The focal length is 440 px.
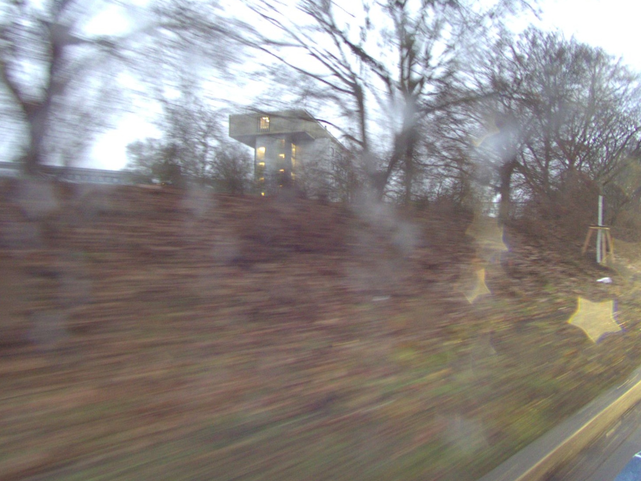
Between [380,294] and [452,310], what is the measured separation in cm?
121

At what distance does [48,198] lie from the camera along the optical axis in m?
6.06

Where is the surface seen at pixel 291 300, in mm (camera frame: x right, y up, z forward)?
(-381, -765, 5751)

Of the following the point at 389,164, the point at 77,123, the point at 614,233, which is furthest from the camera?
the point at 614,233

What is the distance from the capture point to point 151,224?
6.63 meters

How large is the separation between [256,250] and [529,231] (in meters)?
12.0

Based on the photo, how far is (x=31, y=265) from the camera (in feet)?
14.9

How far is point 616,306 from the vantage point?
883cm

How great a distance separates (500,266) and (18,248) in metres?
9.60

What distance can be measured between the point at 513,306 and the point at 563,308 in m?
1.24

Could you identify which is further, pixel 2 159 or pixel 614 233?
pixel 614 233

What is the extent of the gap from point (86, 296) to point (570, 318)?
7161 mm

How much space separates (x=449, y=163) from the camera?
14058 mm

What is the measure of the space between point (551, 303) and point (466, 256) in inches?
101

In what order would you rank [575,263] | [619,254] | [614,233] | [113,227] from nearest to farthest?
1. [113,227]
2. [575,263]
3. [619,254]
4. [614,233]

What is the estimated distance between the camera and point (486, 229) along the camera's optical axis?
1350 centimetres

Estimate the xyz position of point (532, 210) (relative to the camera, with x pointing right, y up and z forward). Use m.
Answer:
(7.59, 1.03, 16.01)

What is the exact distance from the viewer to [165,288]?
505 centimetres

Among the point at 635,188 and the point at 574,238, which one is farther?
the point at 635,188

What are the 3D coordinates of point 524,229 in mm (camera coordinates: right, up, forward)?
(7060, 363, 15536)

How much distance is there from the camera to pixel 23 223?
5.32m

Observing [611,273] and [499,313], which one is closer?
[499,313]

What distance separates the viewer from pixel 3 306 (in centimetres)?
390
